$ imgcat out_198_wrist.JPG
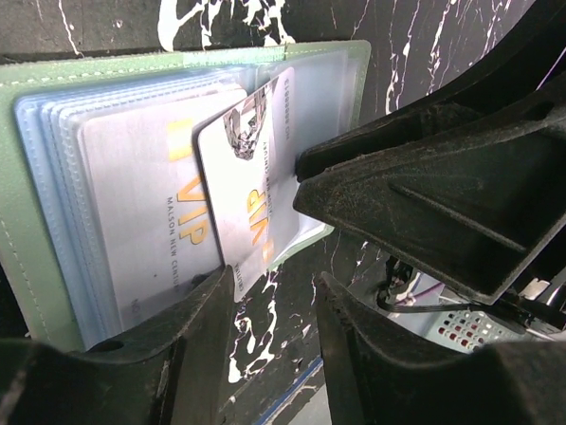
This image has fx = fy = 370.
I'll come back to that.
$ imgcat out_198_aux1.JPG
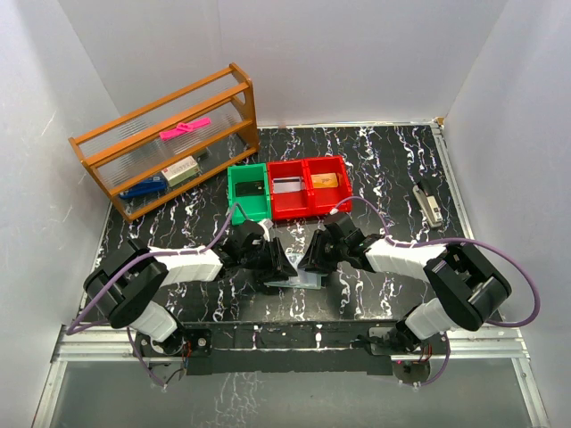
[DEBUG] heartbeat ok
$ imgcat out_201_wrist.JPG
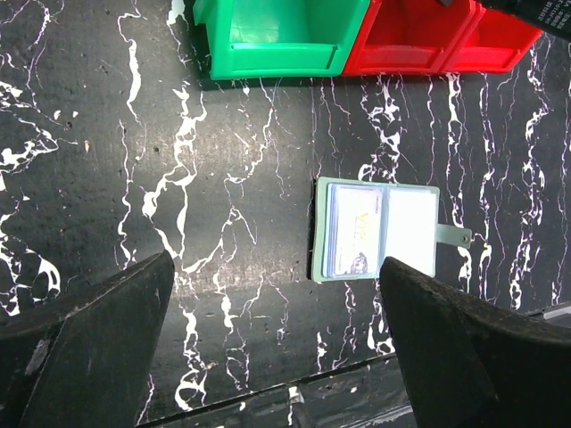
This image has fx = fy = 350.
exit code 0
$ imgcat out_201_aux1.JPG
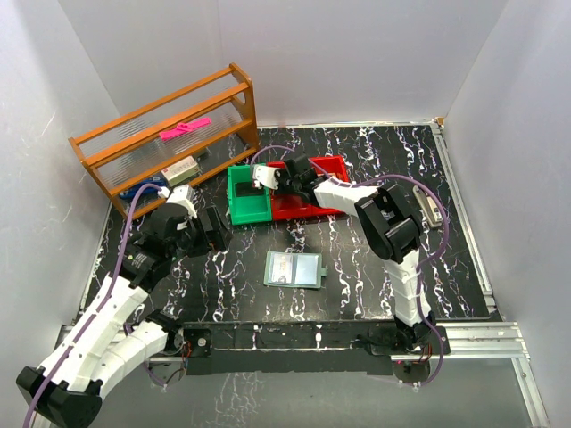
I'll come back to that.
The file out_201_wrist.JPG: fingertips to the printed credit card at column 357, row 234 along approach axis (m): 0.133
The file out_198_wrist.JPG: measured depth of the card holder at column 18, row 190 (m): 0.085
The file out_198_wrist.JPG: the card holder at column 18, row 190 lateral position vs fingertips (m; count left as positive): +0.058
